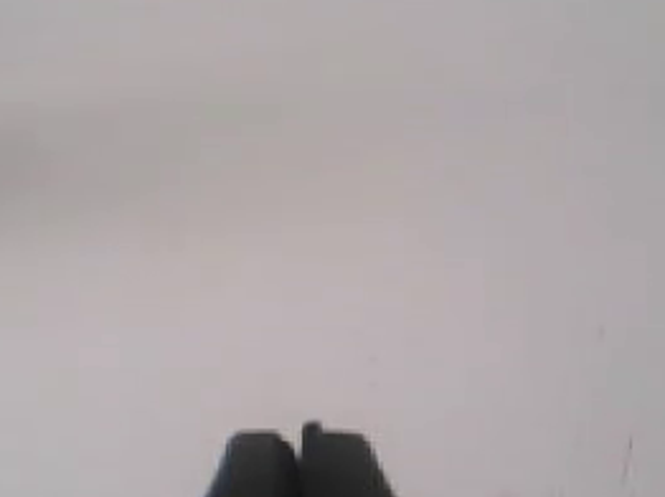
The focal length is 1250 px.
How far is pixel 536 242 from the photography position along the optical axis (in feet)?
1.70

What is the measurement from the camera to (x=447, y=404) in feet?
1.47

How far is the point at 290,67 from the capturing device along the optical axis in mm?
647

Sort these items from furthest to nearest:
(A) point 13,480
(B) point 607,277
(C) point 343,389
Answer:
1. (B) point 607,277
2. (C) point 343,389
3. (A) point 13,480

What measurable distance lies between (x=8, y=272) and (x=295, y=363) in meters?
0.14

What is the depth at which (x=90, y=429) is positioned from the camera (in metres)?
0.45

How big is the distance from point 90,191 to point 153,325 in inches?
4.05

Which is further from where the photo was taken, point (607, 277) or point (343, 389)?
point (607, 277)

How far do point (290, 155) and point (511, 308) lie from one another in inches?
5.67

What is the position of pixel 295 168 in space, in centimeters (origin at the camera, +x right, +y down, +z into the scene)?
(-1.7, -3.7, 57.1)

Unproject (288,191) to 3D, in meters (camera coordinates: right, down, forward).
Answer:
(-0.020, -0.026, 0.557)

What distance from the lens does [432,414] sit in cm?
44.5

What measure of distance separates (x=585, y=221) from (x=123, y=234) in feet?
0.64

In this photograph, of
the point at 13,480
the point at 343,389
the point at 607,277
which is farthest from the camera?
the point at 607,277

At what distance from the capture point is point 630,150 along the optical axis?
1.872ft

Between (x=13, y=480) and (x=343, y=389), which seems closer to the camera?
(x=13, y=480)

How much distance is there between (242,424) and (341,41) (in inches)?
11.26

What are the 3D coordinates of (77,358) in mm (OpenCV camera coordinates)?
(-97, 42, 474)

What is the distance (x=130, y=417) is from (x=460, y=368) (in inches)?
4.77

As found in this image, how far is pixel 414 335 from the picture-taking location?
1.564 ft

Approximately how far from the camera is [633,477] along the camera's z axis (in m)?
0.42

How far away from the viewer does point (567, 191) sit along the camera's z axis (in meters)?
0.55
